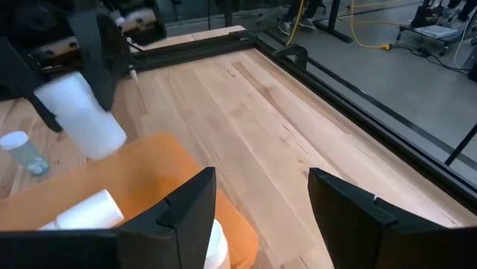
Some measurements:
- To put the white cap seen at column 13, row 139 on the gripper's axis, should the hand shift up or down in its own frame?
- Down
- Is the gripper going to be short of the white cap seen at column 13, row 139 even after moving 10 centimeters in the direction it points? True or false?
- True
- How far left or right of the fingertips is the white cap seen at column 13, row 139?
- Left 29.3 centimeters
